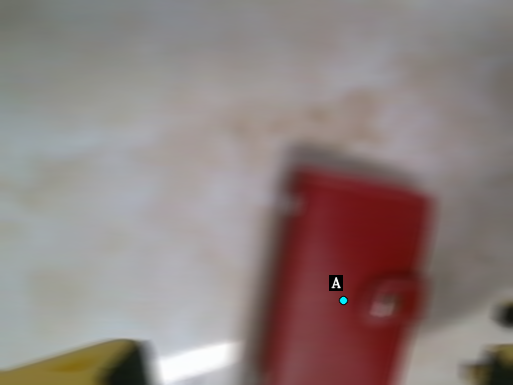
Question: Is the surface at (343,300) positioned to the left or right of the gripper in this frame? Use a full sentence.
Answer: To reach the surface at (343,300), the hand has to go right.

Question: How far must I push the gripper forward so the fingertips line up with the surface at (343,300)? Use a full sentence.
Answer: The forward offset of the surface at (343,300) from the gripper's fingertips along the approach axis is 10.3 centimetres.

